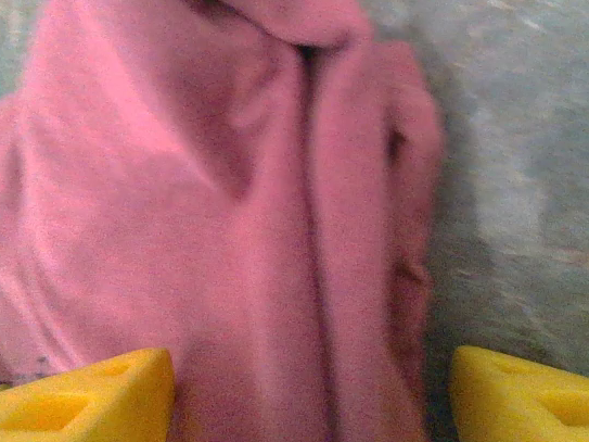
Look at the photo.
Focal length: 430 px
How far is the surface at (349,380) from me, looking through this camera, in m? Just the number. 0.081
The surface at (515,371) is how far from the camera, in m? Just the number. 0.076
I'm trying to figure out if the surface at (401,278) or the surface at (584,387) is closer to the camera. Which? surface at (584,387)
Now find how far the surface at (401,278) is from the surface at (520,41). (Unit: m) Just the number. 0.053
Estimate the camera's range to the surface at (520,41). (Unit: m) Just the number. 0.080
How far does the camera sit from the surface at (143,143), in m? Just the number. 0.108
